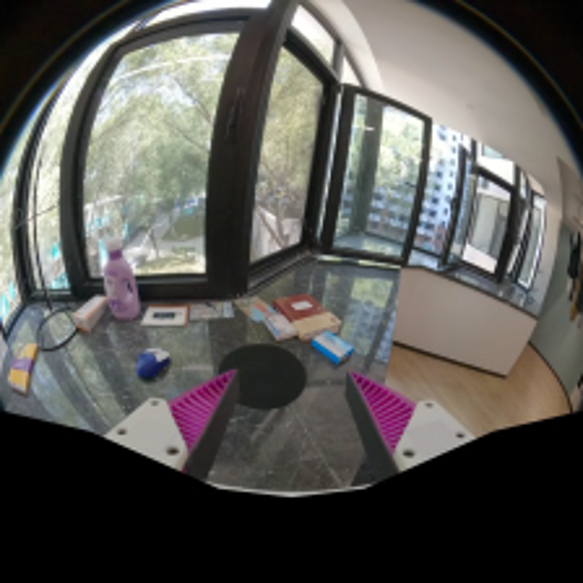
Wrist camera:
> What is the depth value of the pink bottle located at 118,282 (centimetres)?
55.6
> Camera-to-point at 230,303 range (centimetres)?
80.9
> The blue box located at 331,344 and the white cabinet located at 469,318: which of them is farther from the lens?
white cabinet
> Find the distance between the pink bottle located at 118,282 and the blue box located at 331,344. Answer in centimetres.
68.5
